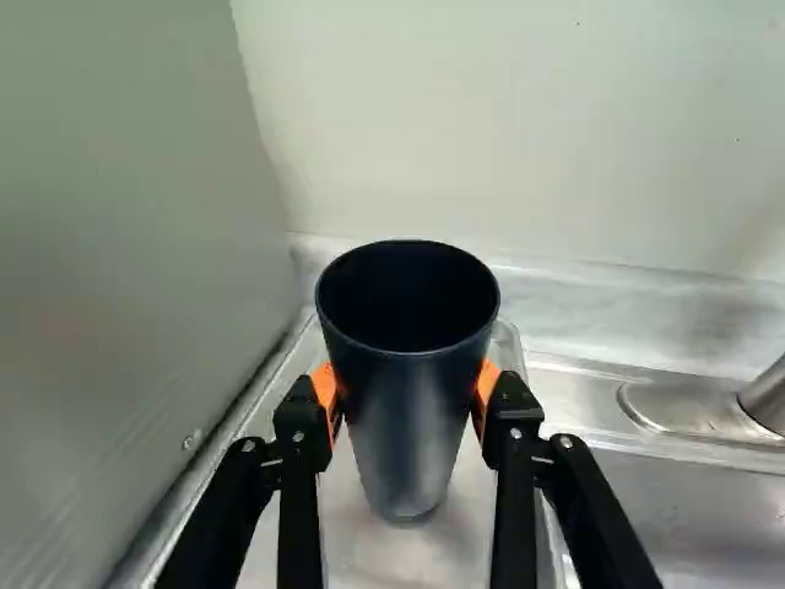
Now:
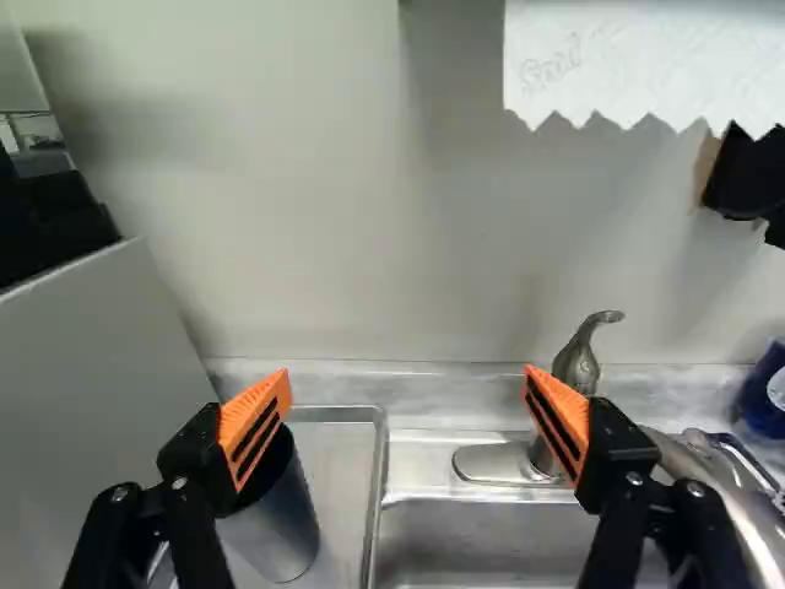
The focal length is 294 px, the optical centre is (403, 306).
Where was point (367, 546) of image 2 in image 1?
hidden
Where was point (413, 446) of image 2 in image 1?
[560, 376]
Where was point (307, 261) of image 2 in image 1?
[452, 64]
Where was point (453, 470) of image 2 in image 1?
[623, 412]
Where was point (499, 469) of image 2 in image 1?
[701, 420]
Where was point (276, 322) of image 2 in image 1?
[381, 180]
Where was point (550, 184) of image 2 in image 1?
out of view
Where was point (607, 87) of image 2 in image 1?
out of view
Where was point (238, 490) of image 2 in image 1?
on the gripper
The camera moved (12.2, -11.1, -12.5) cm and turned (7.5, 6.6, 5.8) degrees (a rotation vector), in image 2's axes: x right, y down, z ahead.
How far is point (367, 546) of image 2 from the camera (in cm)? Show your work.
Same point in image 1: hidden, so can't triangulate
Depth by eye ≈ 32.7 cm
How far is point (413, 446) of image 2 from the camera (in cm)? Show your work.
Same point in image 1: (560, 376)
Lens distortion: small
With the camera's turn undone = (560, 376) rotated by (-7.5, -6.6, -5.8) degrees = (531, 399)
Parallax in x = 531 - 413 = 118 px
Pixels from centre = 531 - 403 = 128 px
Depth = (focal length * move right - pixels from centre * move ahead) / parallax = (294 * 12.2 - 128 * (-12.5)) / 118 = (3586.8 - (-1600)) / 118 = 5186.8 / 118 = 44.0 cm
